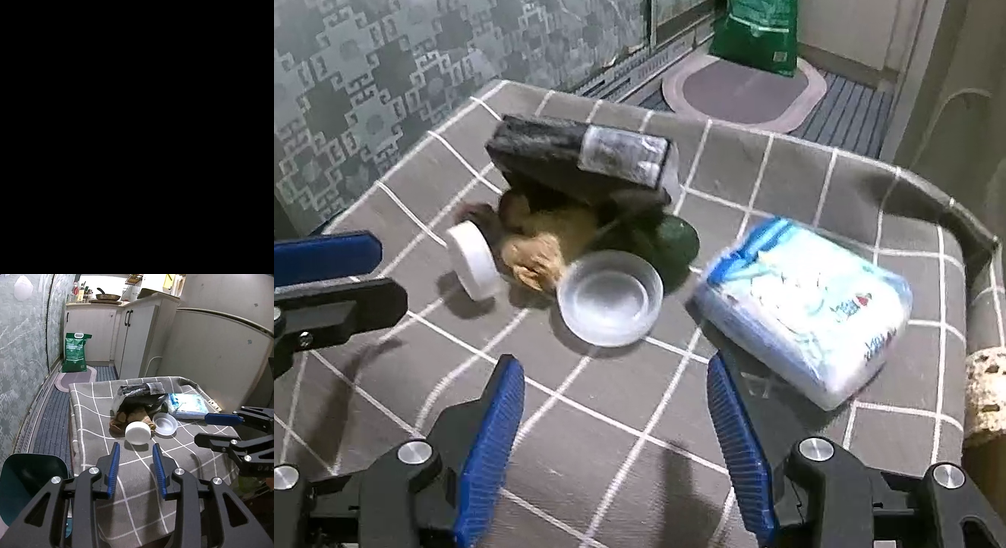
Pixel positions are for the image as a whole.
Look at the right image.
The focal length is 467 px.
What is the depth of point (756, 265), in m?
0.17
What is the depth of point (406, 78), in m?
0.58
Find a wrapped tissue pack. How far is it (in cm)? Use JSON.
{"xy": [805, 310], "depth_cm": 15.1}
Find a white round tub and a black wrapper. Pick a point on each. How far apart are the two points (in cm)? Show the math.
White round tub: at (475, 267), depth ≈ 16.8 cm
Black wrapper: at (585, 164), depth ≈ 17.3 cm
Difference across the image ≈ 5.6 cm
Depth difference = 17.3 − 16.8 = 0.5 cm
Total distance = √(difference across the image² + depth difference²) = √(5.6² + 0.5²) = 5.6 cm
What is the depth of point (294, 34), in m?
0.41
